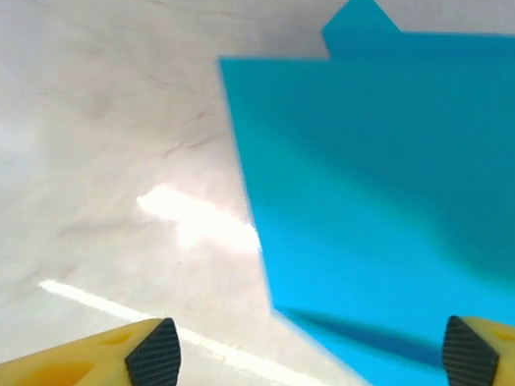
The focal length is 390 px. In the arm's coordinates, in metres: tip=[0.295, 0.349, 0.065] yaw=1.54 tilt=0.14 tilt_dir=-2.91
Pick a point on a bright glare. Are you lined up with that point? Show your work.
Bright glare: pixel (192, 215)
Spot straight below the gripper: (314, 242)
Error right in the picture ≈ -0.045 m
Error up in the picture ≈ 0.010 m
Picture right, in the arm's axes = (cos(yaw), sin(yaw)) = (cos(1.54), sin(1.54)) = (0.031, 1.000)
Picture up, in the arm's axes = (-sin(yaw), cos(yaw)) = (-1.000, 0.031)
Move = error right × picture right + error up × picture up = -0.045 × (0.031, 1.000) + 0.010 × (-1.000, 0.031) = (-0.011, -0.045) m
New position = tip + move = (0.295, 0.349) + (-0.011, -0.045) = (0.284, 0.304) m
Length of the move = √((-0.011)² + (-0.045)²) = 0.046 m
Lined up (within 0.02 m)? 0.046 ≥ 0.02, so no
